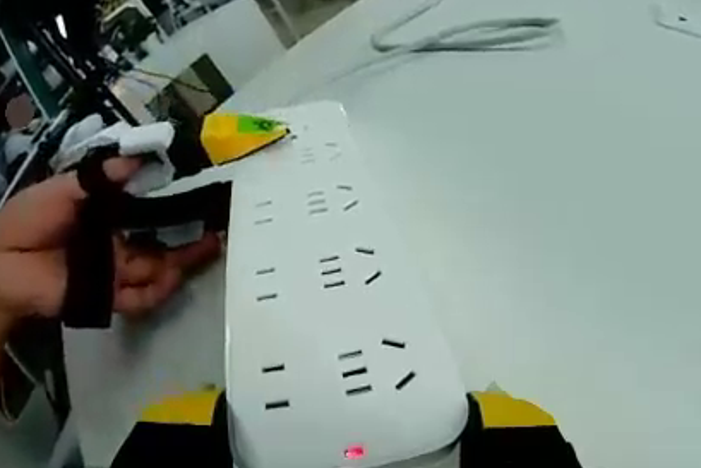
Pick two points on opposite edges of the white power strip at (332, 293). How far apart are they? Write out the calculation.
True span ≈ 6.6 cm
Edge pixels: (227, 314), (417, 278)
Apparent span = √((417 − 227)² + (314 − 278)²) = 193 px
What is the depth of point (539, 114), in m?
0.19
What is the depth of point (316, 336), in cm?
10.6
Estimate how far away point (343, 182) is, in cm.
16.6
